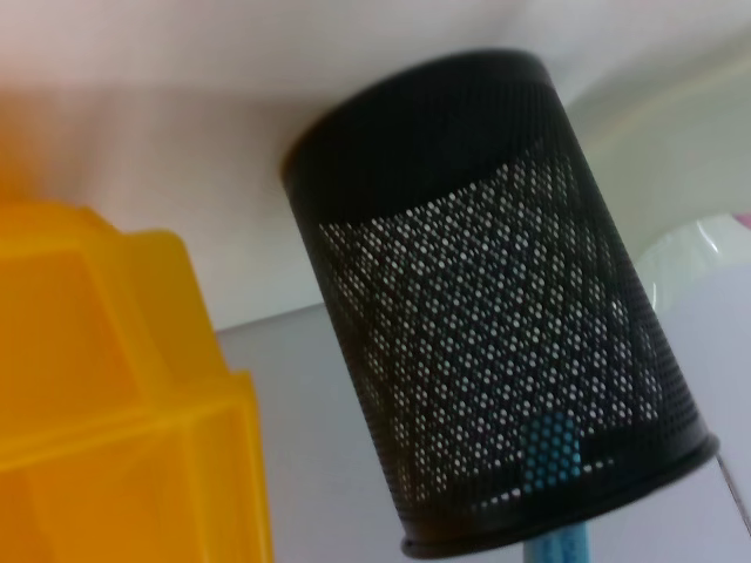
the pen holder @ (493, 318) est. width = 7cm
